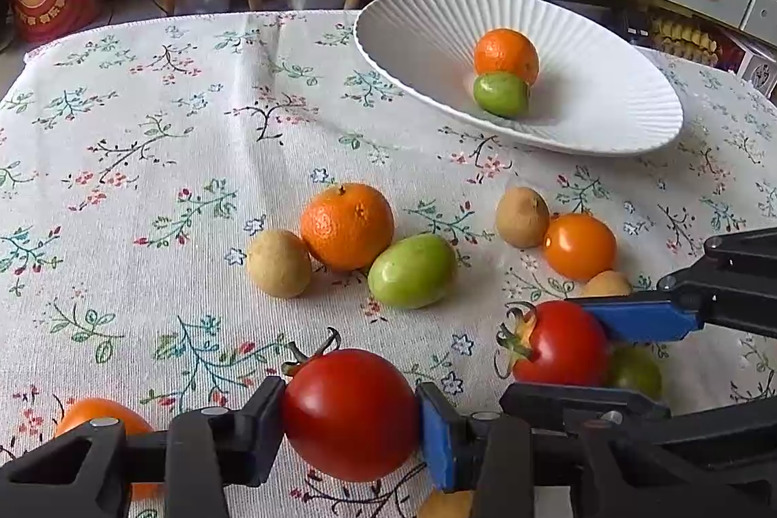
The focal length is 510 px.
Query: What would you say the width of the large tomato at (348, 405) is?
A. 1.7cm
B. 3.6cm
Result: B
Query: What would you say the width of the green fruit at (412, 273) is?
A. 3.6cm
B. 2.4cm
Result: A
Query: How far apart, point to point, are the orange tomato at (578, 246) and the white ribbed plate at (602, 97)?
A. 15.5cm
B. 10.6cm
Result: A
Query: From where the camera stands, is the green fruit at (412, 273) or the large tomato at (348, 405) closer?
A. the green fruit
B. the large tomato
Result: B
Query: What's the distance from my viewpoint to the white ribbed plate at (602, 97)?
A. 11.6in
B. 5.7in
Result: A
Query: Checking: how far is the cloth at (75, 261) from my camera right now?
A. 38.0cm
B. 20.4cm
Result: B
